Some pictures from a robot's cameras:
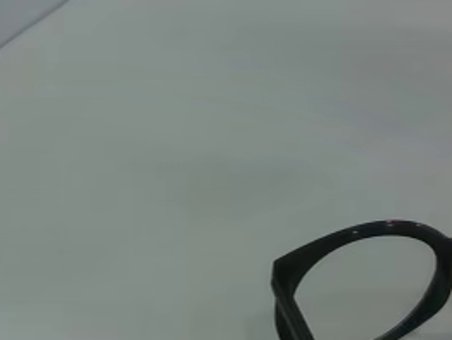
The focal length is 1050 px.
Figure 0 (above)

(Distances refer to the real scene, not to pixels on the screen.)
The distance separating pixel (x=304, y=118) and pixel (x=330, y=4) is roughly 5.6 inches.
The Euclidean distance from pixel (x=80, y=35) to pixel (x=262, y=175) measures 6.8 inches.
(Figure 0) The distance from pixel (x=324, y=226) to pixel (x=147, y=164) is 3.5 inches.
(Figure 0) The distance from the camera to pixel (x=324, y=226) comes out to 17.3 inches.
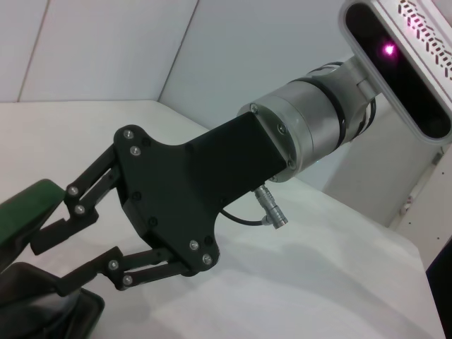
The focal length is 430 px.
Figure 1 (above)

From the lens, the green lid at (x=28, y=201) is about 8.8 inches away.
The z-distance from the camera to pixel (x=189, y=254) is 9.1 inches.
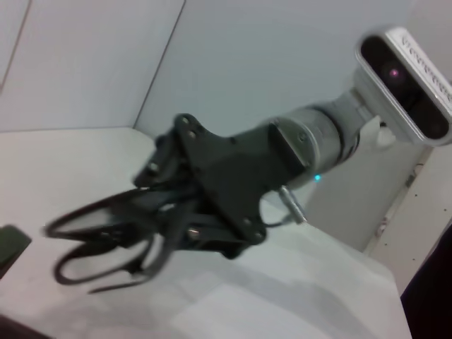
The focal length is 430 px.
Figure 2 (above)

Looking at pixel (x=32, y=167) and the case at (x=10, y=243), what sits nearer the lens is the case at (x=10, y=243).
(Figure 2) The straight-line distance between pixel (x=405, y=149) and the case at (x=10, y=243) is 68.2 inches.
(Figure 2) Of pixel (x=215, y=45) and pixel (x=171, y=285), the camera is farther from pixel (x=215, y=45).
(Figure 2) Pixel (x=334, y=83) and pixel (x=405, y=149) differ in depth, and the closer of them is pixel (x=334, y=83).
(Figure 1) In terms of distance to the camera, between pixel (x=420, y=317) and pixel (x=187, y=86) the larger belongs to pixel (x=187, y=86).
